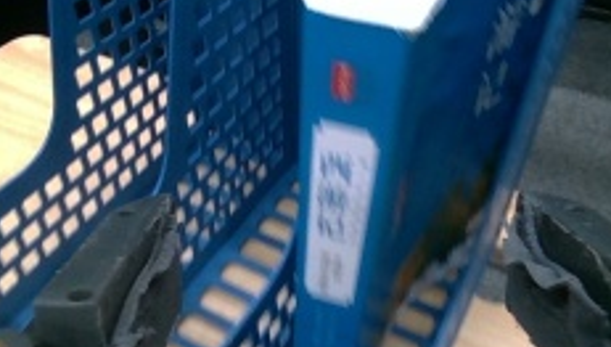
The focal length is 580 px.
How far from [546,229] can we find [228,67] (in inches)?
10.43

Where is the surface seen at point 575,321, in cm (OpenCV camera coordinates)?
(3.7, 2.0, 7.8)

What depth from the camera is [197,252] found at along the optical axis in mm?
373

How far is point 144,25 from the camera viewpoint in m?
0.381

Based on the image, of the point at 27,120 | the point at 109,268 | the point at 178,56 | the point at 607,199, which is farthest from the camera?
the point at 607,199

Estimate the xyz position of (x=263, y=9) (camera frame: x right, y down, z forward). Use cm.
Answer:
(-2.5, -9.7, 34.2)

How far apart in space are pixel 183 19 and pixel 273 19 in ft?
0.303

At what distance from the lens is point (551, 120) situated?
5.087ft

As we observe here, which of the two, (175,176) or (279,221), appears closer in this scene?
(175,176)

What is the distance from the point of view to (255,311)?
269 mm

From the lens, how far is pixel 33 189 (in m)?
0.334

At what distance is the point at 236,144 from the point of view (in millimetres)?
369

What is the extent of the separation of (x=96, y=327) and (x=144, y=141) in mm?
375

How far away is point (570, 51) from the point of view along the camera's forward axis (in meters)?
1.797

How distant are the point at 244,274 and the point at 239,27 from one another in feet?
0.525

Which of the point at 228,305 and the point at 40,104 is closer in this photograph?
the point at 228,305

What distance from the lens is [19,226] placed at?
330 millimetres

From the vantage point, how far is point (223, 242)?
39.9 centimetres

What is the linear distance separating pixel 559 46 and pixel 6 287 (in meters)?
0.351

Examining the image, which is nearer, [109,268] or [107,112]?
[109,268]

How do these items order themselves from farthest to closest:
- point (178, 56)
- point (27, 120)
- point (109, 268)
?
point (27, 120) > point (178, 56) > point (109, 268)

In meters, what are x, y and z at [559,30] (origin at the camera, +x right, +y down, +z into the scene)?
(0.088, -0.050, 0.202)

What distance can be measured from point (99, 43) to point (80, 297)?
30.8 centimetres
